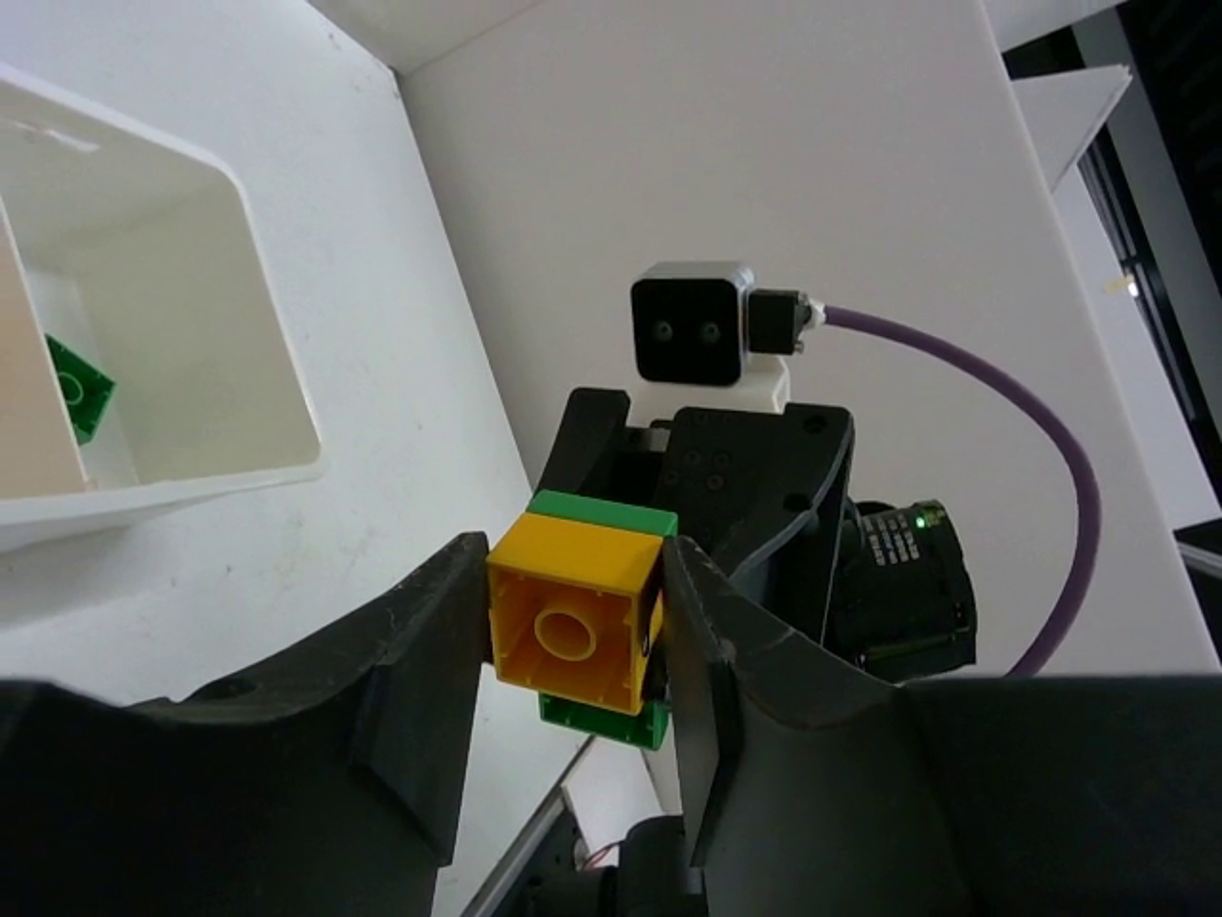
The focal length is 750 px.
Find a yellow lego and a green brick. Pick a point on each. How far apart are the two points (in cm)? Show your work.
Yellow lego: pixel (575, 612), depth ≈ 14.3 cm
Green brick: pixel (554, 505), depth ≈ 16.2 cm
Gap across the image ≈ 2.0 cm
Depth gap = 16.2 − 14.3 = 1.9 cm
Total distance = √(gap across the image² + depth gap²) = √(2.0² + 1.9²) = 2.8 cm
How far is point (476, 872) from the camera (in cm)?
47.1
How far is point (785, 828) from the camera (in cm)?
5.7
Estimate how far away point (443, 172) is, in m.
0.805
